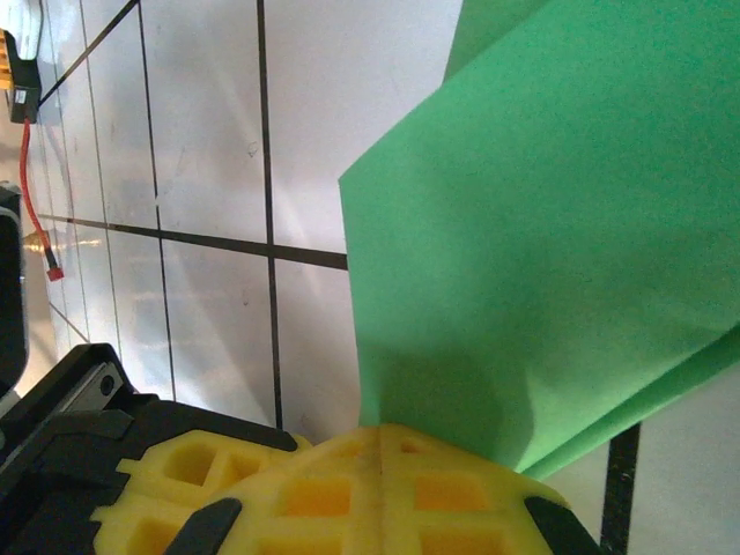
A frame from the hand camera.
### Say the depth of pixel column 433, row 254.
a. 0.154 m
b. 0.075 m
b

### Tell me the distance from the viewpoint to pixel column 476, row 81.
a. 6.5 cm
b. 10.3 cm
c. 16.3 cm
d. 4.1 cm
a

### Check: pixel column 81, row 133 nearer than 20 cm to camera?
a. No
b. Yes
a

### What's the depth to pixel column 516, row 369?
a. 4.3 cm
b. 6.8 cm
b

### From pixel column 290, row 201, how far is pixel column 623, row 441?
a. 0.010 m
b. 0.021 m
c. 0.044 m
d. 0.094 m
d

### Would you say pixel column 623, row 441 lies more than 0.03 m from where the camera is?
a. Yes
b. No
a

